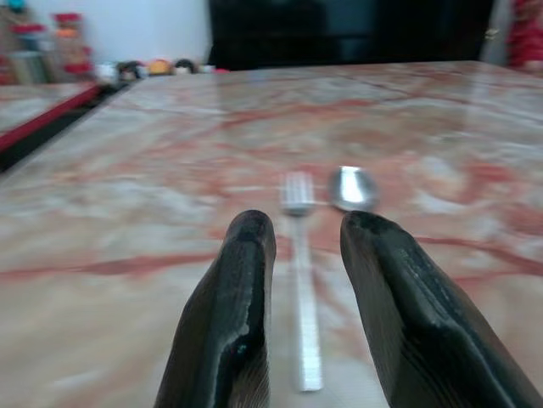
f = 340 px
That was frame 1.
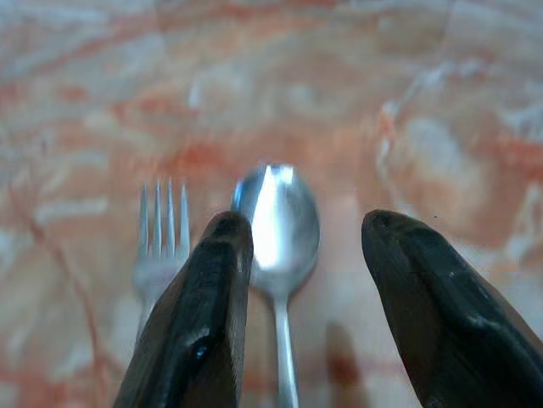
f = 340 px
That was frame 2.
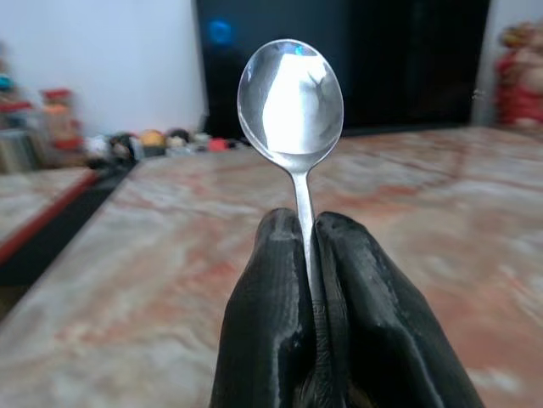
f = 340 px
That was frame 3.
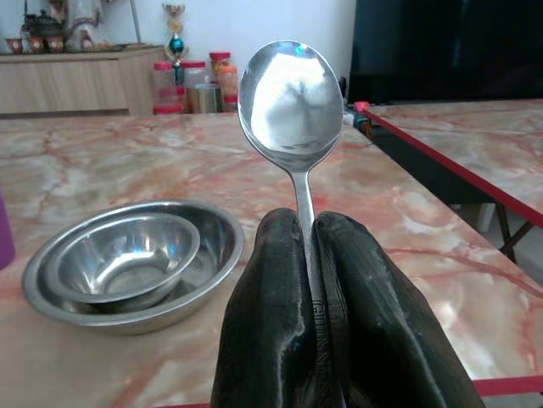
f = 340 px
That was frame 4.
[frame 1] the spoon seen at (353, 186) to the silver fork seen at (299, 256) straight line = 8.6 cm
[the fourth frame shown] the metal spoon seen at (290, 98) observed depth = 13.2 cm
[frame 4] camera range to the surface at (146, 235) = 30.5 cm
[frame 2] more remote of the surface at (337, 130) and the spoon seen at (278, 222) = the surface at (337, 130)
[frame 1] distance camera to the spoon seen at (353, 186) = 28.2 cm
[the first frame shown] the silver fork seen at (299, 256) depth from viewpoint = 23.0 cm
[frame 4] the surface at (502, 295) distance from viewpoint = 27.8 cm
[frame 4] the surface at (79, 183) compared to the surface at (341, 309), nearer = the surface at (341, 309)
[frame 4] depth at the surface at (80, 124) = 84.8 cm
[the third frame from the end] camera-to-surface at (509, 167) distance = 18.2 cm
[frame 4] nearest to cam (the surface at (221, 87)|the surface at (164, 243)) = the surface at (164, 243)
